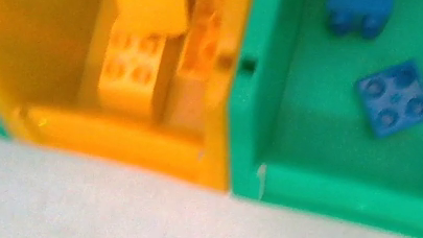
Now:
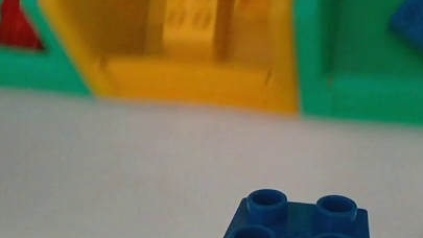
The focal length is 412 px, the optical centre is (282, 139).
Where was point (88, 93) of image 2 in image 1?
[6, 136]
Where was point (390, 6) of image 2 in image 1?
[336, 87]
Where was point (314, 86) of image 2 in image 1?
[246, 172]
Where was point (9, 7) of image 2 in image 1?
out of view
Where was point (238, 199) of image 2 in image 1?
out of view
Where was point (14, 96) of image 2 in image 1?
out of view
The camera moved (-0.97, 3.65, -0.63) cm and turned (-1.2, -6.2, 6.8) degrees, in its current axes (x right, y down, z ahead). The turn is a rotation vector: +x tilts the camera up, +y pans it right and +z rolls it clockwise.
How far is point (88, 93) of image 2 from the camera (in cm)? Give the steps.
Match in image 1: (6, 136)
Lens distortion: small
With the camera's turn undone = (6, 136) rotated by (1.2, 6.2, -6.8) degrees = (67, 156)
Disparity in y = 156 − 93 = 63 px
Pixels from centre = 156 − 139 = 17 px
Depth = (focal length × move down − pixels from centre × move ahead) ÷ disparity = (412 × 3.65 − 17 × (-0.63)) ÷ 63 = (1503.8 − (-10.71)) ÷ 63 = 1514.51 ÷ 63 = 24.0 cm
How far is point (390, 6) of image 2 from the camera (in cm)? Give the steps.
Match in image 1: (336, 87)
Lens distortion: small
With the camera's turn undone = (336, 87) rotated by (1.2, 6.2, -6.8) degrees = (375, 68)
Disparity in y = 68 − 6 = 62 px
Pixels from centre = 68 − 139 = -71 px
Depth = (focal length × move down − pixels from centre × move ahead) ÷ disparity = (412 × 3.65 − (-71) × (-0.63)) ÷ 62 = (1503.8 − 44.73) ÷ 62 = 1459.07 ÷ 62 = 23.5 cm
